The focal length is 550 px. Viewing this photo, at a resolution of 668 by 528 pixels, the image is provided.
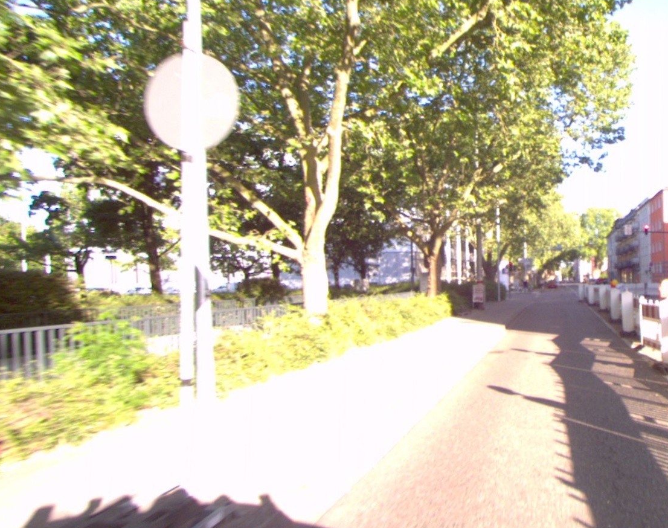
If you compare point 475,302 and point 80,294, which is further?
point 475,302

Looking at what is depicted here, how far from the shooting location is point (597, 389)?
24.8 feet

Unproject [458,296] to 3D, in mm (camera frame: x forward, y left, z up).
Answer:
(23103, -5482, -1375)

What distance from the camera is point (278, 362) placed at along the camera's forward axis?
9.42 m

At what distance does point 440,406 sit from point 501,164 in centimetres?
2056

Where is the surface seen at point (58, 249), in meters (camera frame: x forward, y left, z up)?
(33.70, 12.90, 0.62)

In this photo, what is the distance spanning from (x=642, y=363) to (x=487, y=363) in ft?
10.6

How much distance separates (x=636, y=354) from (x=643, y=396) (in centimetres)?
418

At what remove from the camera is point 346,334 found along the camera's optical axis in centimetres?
1218

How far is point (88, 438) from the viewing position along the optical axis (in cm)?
628

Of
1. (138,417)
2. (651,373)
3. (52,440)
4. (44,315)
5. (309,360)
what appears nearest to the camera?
(52,440)

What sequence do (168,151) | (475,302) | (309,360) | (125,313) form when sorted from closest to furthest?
(168,151) < (309,360) < (125,313) < (475,302)

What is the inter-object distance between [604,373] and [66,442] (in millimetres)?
7603

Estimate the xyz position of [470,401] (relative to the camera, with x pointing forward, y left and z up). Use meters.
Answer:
(7.70, -2.02, -2.00)

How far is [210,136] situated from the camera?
3630 millimetres

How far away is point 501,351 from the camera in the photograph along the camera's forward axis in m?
12.9

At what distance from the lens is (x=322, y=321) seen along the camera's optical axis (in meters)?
12.4

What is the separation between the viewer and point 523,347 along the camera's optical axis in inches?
526

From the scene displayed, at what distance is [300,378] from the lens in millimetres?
9680

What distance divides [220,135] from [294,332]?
28.5 feet

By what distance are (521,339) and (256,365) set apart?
8.80 metres

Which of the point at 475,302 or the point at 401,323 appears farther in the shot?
the point at 475,302

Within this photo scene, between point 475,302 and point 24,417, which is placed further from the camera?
point 475,302
